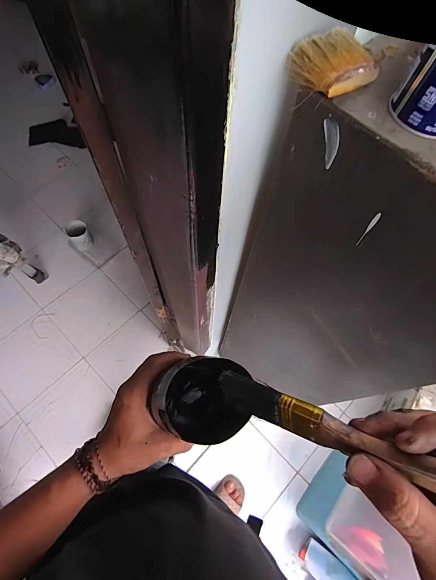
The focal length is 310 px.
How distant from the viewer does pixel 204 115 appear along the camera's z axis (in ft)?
0.877

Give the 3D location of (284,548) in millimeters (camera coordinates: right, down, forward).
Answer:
(234, 905, 1088)

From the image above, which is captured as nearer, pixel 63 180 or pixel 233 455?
pixel 233 455

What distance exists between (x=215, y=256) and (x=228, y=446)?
0.937 metres

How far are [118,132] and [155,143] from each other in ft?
0.146

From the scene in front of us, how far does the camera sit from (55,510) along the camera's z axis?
0.291 m

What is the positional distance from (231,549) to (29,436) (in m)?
1.128

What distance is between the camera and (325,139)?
0.310 meters

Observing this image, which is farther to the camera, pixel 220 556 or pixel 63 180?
pixel 63 180

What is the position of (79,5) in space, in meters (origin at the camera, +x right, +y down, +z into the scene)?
(-0.122, -0.252, 0.275)

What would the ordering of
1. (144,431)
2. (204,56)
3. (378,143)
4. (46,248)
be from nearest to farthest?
(204,56) → (378,143) → (144,431) → (46,248)

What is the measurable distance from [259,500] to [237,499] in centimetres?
8.2

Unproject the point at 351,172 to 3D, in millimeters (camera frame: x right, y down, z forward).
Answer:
(134, -118, 311)

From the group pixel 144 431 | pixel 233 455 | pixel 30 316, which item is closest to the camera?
pixel 144 431

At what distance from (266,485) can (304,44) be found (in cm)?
126.1

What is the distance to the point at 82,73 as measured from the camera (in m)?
0.315

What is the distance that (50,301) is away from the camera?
1.340 m

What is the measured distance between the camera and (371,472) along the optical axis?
168 millimetres

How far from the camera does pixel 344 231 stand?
0.364 meters

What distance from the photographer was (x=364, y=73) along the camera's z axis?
0.285 metres

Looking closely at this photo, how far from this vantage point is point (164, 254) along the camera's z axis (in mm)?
543

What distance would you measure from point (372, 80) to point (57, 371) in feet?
4.375

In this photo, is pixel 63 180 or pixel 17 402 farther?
pixel 63 180
